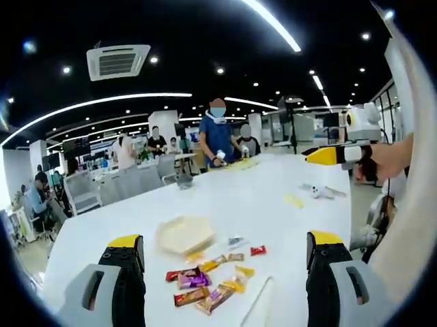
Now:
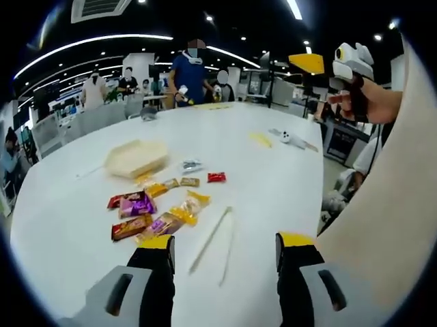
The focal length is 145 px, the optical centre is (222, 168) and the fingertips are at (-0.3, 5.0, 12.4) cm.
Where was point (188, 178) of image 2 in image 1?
[235, 254]
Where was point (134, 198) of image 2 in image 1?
[190, 274]
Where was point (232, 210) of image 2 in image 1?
[272, 277]
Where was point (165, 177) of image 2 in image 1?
[214, 254]
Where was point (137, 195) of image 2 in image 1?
[192, 272]
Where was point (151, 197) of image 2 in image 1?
[205, 272]
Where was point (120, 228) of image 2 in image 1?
[182, 298]
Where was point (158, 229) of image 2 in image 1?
[215, 298]
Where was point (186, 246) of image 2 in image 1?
[238, 308]
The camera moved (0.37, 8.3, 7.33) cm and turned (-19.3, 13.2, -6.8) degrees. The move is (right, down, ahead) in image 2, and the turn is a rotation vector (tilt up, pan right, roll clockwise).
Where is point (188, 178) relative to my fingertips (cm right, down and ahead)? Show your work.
Same point in image 1: (235, 254)
Lens distortion: too large to triangulate
Depth ≈ 33.0 cm
Right of the camera = (x - centre x) × depth / focal length = (188 - 222) × 33.0 / 145 = -7.7 cm
Down from the camera = (y - centre y) × depth / focal length = (178 - 168) × 33.0 / 145 = 2.3 cm
Offset = (right, down, depth) - fingertips = (-7.7, 2.3, 33.0) - (-0.3, 5.0, 12.4) = (-7.4, -2.7, 20.6) cm
Would the fingertips close on that exact spot? no
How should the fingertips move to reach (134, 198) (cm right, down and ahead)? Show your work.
Same point in image 1: (190, 274)
Lens distortion: too large to triangulate
Depth ≈ 24.8 cm
Right of the camera ≈ -17.7 cm
Down from the camera ≈ 6.1 cm
Offset = (right, down, depth) - fingertips = (-17.7, 6.1, 24.8) - (-0.3, 5.0, 12.4) = (-17.4, 1.1, 12.4) cm
Would the fingertips close on that exact spot? no
